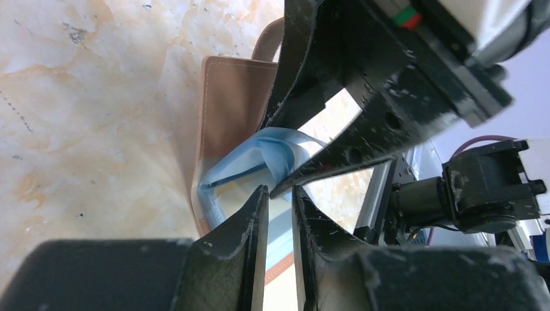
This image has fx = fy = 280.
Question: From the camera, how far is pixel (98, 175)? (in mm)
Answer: 142 millimetres.

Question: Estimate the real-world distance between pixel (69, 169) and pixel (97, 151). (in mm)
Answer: 16 millimetres.

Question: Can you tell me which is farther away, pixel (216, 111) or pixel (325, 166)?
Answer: Pixel (216, 111).

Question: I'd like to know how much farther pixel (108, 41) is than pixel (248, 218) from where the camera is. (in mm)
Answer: 69 millimetres.

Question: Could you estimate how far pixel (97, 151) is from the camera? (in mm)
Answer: 145 millimetres.

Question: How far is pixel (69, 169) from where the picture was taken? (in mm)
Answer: 134 millimetres.

